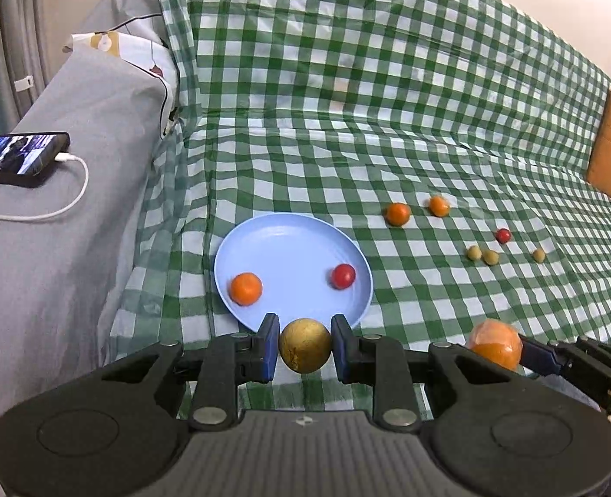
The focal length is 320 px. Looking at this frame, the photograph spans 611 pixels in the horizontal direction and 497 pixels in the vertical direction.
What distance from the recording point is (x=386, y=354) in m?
0.091

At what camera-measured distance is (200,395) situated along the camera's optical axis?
6.7 cm

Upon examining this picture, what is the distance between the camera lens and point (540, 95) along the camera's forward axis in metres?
0.683

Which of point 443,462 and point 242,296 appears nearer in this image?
point 443,462

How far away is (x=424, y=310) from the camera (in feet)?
1.347

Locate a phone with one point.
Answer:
[16, 158]

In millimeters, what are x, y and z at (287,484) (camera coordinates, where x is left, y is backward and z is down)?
(3, -42, 38)

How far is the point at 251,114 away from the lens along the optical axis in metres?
0.640

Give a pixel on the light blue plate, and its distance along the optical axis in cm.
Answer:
(290, 249), 43.3 cm

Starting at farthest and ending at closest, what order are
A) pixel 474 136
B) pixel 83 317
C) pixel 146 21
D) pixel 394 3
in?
pixel 474 136 → pixel 394 3 → pixel 146 21 → pixel 83 317

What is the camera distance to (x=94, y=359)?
254 mm

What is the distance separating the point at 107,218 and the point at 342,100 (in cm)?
55.8

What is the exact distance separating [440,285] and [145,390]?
1.479ft

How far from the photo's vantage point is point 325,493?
41 millimetres

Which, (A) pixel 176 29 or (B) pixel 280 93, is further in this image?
(B) pixel 280 93

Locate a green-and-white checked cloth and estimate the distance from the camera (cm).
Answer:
(359,127), 67.5 cm

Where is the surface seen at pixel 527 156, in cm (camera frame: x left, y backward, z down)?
(-69.1, -80.2, -28.3)

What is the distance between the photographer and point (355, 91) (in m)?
0.659

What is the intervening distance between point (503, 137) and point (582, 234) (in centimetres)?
36.0

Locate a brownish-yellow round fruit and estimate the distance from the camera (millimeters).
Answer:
(305,345), 124 millimeters

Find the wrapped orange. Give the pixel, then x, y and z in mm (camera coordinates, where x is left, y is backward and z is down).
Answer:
(495, 343), at (-106, -153, 54)

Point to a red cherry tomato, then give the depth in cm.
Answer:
(343, 276), 40.2 cm

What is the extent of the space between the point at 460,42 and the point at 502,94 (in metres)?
0.197
